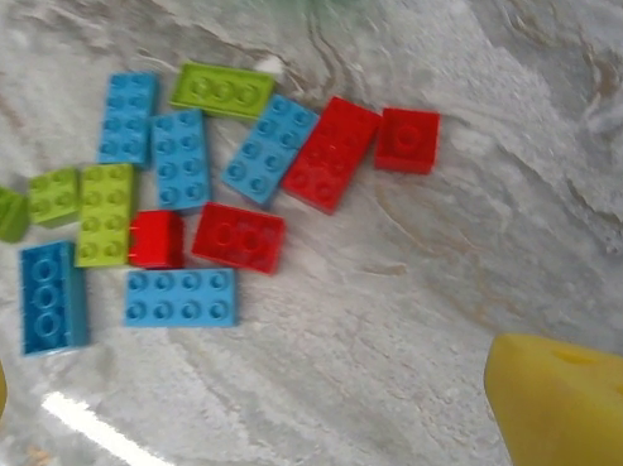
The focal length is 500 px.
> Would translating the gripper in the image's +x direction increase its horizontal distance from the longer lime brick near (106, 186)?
yes
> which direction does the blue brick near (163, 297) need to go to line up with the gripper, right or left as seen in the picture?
right
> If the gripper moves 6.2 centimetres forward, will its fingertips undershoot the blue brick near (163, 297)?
yes
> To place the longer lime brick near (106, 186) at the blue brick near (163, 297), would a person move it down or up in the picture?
down
